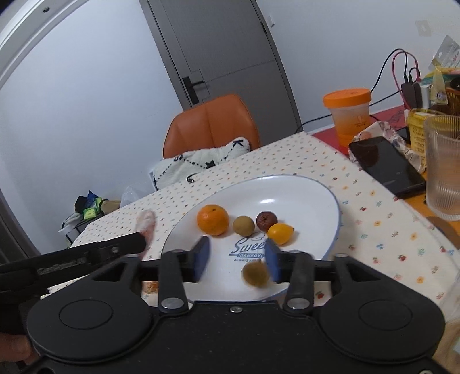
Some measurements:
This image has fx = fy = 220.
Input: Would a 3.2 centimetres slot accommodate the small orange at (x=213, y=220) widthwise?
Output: Nope
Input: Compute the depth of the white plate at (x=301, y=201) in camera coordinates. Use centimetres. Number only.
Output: 25.8
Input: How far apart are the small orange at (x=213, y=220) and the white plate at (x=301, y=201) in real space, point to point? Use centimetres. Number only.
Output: 11.3
